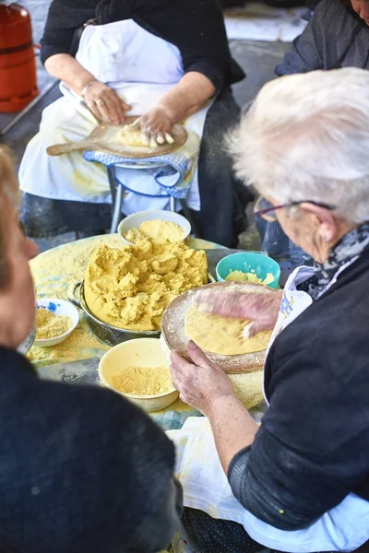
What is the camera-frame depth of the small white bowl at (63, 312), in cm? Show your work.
Opposite edges: (51, 298), (51, 346)
Real size parallel to the image plane ≈ 16.6 cm
Apparent size = 346 - 298 = 48 px
Focal length ≈ 580 px
Depth = focal length · real size / apparent size = 580 · 16.6 / 48 = 200.6 cm
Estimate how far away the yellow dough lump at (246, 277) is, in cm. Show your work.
Opposite edges: (226, 275), (273, 279)
Real size parallel to the image plane ≈ 17.0 cm
Apparent size = √((273 - 226)² + (279 - 275)²) = 47 px
Depth = focal length · real size / apparent size = 580 · 17.0 / 47 = 209.8 cm
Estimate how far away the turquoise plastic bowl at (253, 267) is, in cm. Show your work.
Opposite edges: (216, 264), (280, 273)
Real size parallel to the image plane ≈ 23.7 cm
Apparent size = √((280 - 216)² + (273 - 264)²) = 65 px
Depth = focal length · real size / apparent size = 580 · 23.7 / 65 = 211.5 cm
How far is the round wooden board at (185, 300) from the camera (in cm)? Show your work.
Opposite edges: (167, 352), (265, 352)
Real size parallel to the image plane ≈ 28.0 cm
Apparent size = 265 - 167 = 98 px
Depth = focal length · real size / apparent size = 580 · 28.0 / 98 = 165.7 cm
